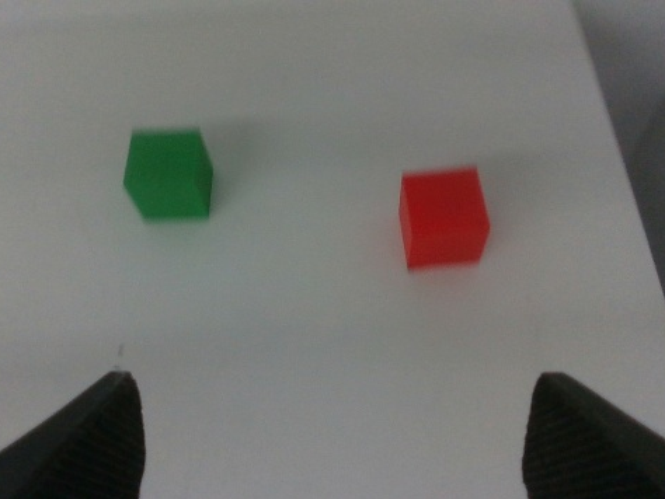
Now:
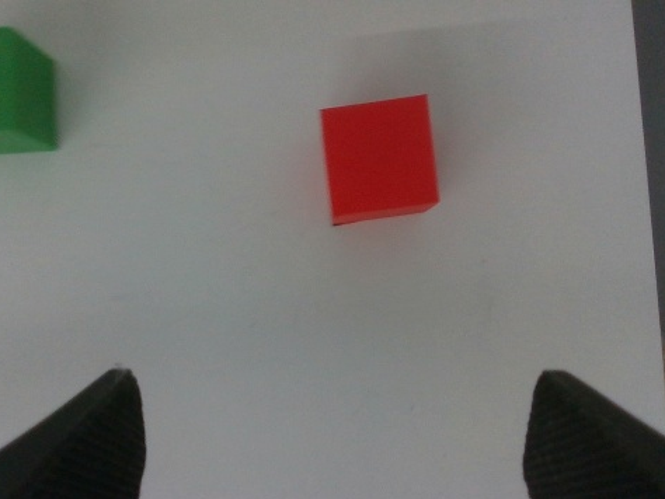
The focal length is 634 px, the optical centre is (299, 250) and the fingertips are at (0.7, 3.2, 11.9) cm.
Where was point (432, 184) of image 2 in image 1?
[484, 229]
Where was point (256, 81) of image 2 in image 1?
[353, 178]
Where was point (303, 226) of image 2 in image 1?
[384, 269]
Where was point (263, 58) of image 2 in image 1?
[359, 165]
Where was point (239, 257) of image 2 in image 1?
[333, 290]
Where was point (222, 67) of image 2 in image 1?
[330, 171]
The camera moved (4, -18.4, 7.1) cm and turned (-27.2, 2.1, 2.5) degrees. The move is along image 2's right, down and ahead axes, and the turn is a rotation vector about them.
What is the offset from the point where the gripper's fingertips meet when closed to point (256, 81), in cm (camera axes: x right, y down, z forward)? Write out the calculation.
In image 1: (353, 178)
Lens distortion: small
Corrected for the turn = (353, 178) rotated by (27.2, -2.1, -2.5) degrees = (326, -174)
Parallax in y = -174 − 81 = -255 px
Pixels from centre = -174 − 250 = -424 px
Depth = (focal length × move down − pixels from centre × move ahead) ÷ parallax = (634 × (-18.4) − (-424) × 7.1) ÷ (-255) = (-11665.6 − (-3010.4)) ÷ (-255) = -8655.2 ÷ (-255) = 33.9 cm
Right of the camera = (x − centre x) × depth ÷ focal length = (256 − 299) × 33.9 ÷ 634 = -2.3 cm
Down from the camera = (y − centre y) × depth ÷ focal length = (81 − 250) × 33.9 ÷ 634 = -9.0 cm
Offset = (right, down, depth) − fingertips = (-2.3, -9.0, 33.9) − (0.7, 3.2, 11.9) = (-3.0, -12.2, 22.0) cm
Between the fingers? no
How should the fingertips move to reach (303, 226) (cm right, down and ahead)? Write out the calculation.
In image 1: (384, 269)
Lens distortion: small
Corrected for the turn = (384, 269) rotated by (27.2, -2.1, -2.5) degrees = (362, -55)
Parallax in y = -55 − 226 = -281 px
Pixels from centre = -55 − 250 = -305 px
Depth = (focal length × move down − pixels from centre × move ahead) ÷ parallax = (634 × (-18.4) − (-305) × 7.1) ÷ (-281) = (-11665.6 − (-2165.5)) ÷ (-281) = -9500.1 ÷ (-281) = 33.8 cm
Right of the camera = (x − centre x) × depth ÷ focal length = (303 − 299) × 33.8 ÷ 634 = 0.2 cm
Down from the camera = (y − centre y) × depth ÷ focal length = (226 − 250) × 33.8 ÷ 634 = -1.3 cm
Offset = (right, down, depth) − fingertips = (0.2, -1.3, 33.8) − (0.7, 3.2, 11.9) = (-0.5, -4.5, 21.9) cm
Between the fingers? no
